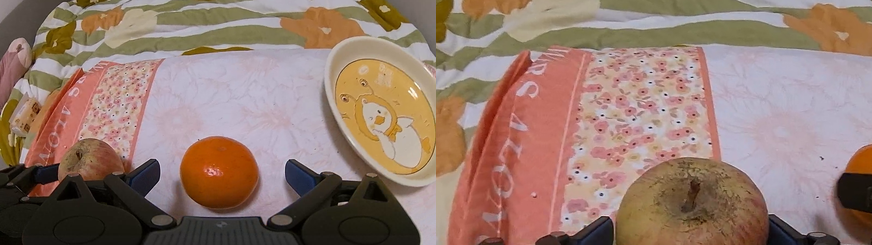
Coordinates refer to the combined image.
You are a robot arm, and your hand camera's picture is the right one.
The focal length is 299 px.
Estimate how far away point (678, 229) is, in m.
0.11
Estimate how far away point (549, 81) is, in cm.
24.1
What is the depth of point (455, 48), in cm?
57.2
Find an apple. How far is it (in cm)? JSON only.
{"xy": [692, 230], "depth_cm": 11.0}
